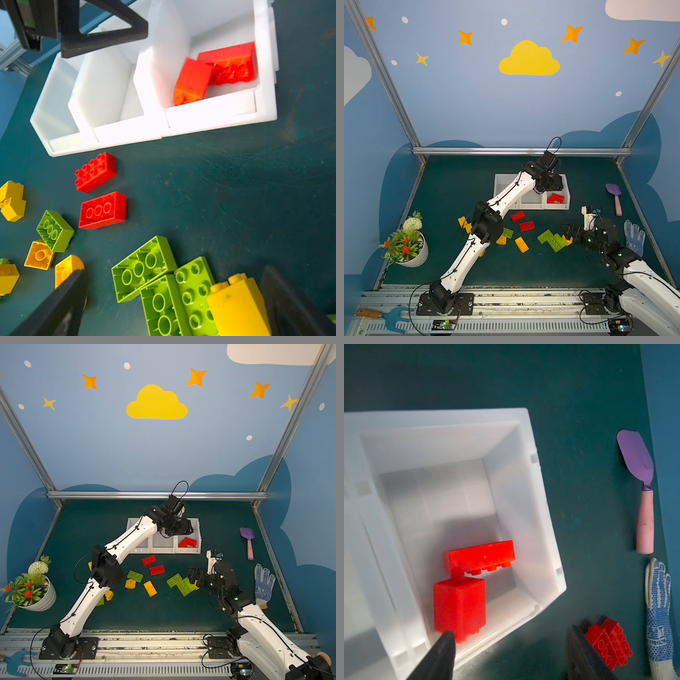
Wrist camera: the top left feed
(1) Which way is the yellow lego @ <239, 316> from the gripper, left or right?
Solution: From what I can see, right.
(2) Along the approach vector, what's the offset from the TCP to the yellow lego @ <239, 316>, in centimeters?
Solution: It's 1.6 cm.
